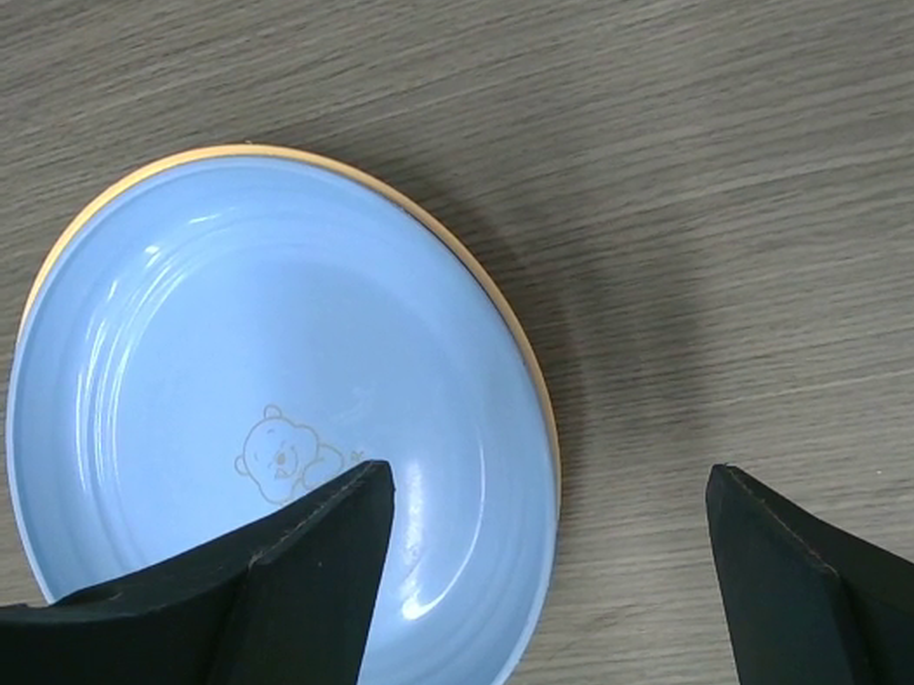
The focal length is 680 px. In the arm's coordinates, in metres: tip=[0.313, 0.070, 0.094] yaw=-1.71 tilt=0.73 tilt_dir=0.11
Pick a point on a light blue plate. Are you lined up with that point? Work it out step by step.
Light blue plate: pixel (252, 324)
Where the gripper would land if lowered vertically: (602, 413)
Offset right in the picture ≈ -0.117 m
Offset up in the picture ≈ 0.029 m
Picture right, in the arm's axes = (cos(yaw), sin(yaw)) = (cos(-1.71), sin(-1.71)) = (-0.139, -0.990)
Picture up, in the arm's axes = (-sin(yaw), cos(yaw)) = (0.990, -0.139)
Move = offset right × picture right + offset up × picture up = -0.117 × (-0.139, -0.990) + 0.029 × (0.990, -0.139) = (0.045, 0.112) m
Goal = tip + move = (0.313, 0.070) + (0.045, 0.112) = (0.358, 0.182) m
Length of the move = √(0.045² + 0.112²) = 0.121 m
Lined up (within 0.02 m)? 0.121 ≥ 0.02, so no
